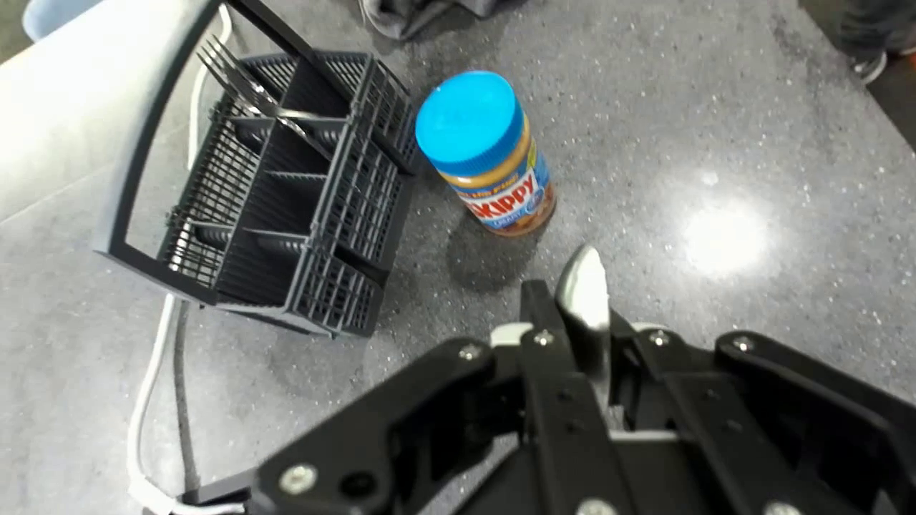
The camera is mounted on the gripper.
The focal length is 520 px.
> Please report the distance between the lens and the blue-lidded jar. Give it in inches. Reply in plain English.
Maybe 13 inches.
> Compared to 2 inches, is the blue-lidded jar wider?
Yes.
> Say which is more distant from the camera: the dark slatted utensil holder or the silvery spoon. Reply in plain English.
I'd go with the dark slatted utensil holder.
